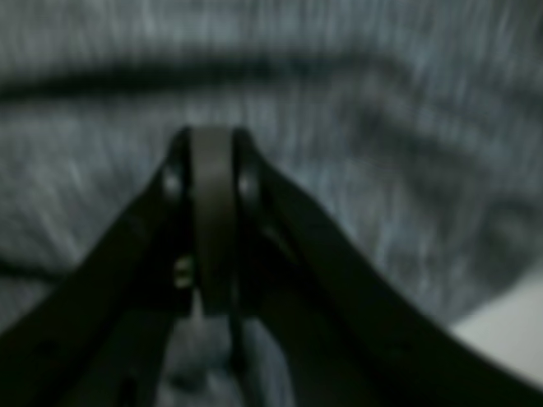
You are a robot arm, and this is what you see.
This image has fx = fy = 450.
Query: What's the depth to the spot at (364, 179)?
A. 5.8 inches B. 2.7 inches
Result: A
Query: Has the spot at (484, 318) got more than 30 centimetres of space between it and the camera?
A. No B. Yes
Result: A
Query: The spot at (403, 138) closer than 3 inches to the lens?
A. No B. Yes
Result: A
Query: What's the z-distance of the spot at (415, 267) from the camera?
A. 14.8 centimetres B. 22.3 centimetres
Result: A
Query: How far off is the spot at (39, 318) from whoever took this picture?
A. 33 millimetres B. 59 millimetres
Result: B
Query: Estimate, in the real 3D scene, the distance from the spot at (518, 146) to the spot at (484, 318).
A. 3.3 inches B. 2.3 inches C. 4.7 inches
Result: B
